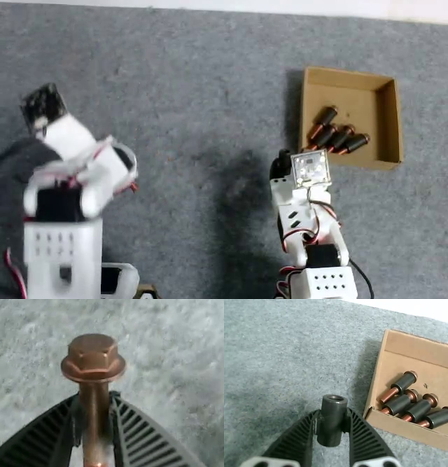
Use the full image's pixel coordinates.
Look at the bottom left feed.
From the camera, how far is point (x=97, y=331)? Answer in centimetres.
About 25.1 cm.
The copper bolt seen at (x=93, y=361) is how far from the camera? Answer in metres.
Close to 0.121 m.
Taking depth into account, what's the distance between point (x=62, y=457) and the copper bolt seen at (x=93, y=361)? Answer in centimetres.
Straight line: 3.6 cm.
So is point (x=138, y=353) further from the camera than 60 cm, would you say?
No.
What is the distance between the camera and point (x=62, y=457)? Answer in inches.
Depth: 4.3 in.
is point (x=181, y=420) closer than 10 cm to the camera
No.
